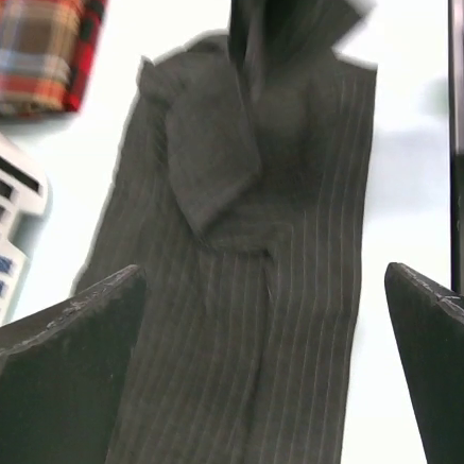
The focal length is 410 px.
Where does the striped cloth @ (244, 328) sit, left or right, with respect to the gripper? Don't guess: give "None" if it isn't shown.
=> left
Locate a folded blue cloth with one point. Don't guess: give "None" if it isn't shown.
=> None
